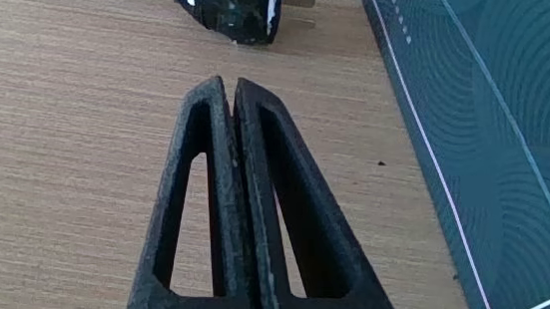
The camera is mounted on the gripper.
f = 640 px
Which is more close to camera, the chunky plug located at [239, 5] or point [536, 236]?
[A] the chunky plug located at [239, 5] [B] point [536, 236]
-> B
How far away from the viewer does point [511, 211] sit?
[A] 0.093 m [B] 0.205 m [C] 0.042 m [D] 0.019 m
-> B
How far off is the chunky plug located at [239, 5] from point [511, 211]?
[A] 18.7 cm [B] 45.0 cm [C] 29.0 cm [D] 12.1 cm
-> D
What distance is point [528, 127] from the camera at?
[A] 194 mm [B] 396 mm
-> A
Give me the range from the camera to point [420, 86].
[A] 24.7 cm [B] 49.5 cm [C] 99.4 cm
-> A
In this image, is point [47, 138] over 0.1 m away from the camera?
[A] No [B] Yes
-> B
